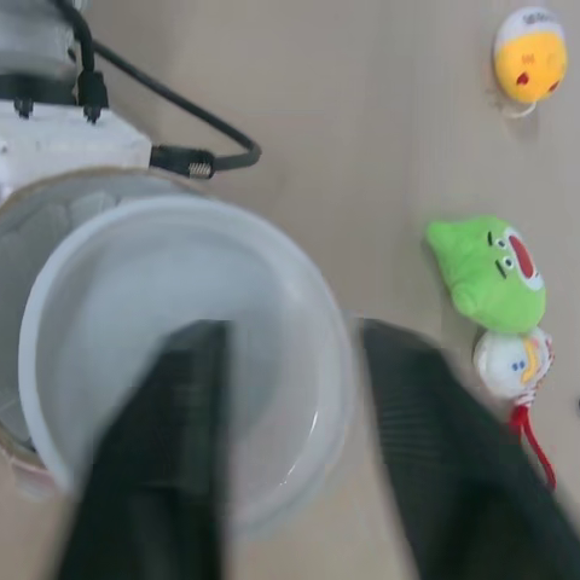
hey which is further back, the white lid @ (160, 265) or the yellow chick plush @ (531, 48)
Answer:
yellow chick plush
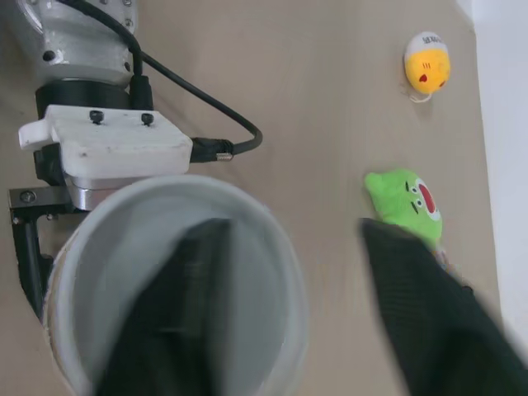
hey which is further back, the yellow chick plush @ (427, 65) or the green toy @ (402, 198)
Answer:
yellow chick plush
